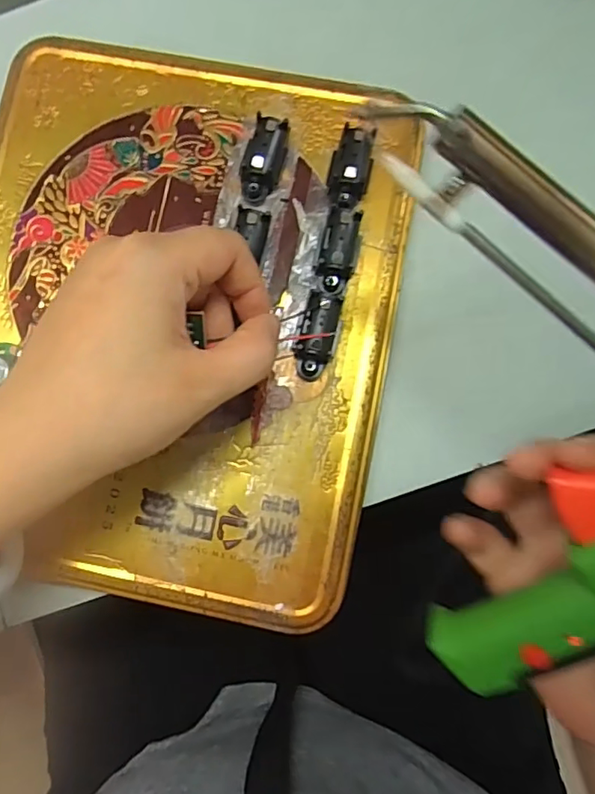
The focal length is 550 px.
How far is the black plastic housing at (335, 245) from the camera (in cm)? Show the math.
Edge pixels: (347, 208), (329, 293)
Real size ≈ 3.6 cm
Size in pixels = √((347 - 329)² + (293 - 208)²) = 87 px
Depth = focal length · real size / size in pixels = 550 · 3.6 / 87 = 22.8 cm
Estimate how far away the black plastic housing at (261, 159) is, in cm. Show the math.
Edge pixels: (276, 118), (250, 205)
Real size ≈ 3.9 cm
Size in pixels = √((276 - 250)² + (205 - 118)²) = 91 px
Depth = focal length · real size / size in pixels = 550 · 3.9 / 91 = 23.6 cm
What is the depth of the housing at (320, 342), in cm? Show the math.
Edge pixels: (326, 294), (305, 381)
Real size ≈ 3.7 cm
Size in pixels = √((326 - 305)² + (381 - 294)²) = 89 px
Depth = focal length · real size / size in pixels = 550 · 3.7 / 89 = 22.9 cm
